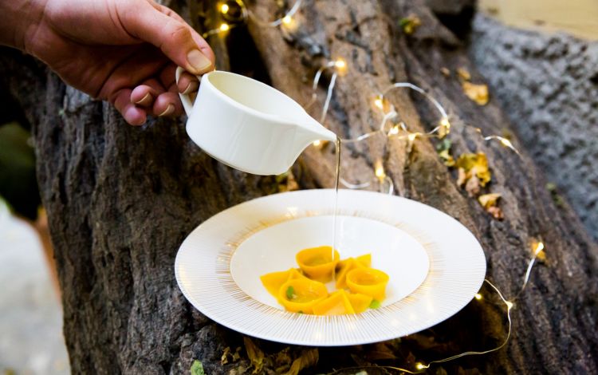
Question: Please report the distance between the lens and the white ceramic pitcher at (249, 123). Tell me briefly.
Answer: About 626 millimetres.

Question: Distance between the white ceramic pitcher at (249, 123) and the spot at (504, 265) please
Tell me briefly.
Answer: About 293 millimetres.

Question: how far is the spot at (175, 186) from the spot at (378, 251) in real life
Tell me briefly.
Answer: Straight line: 218 millimetres.

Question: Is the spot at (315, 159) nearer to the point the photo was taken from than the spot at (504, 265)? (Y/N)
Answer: N

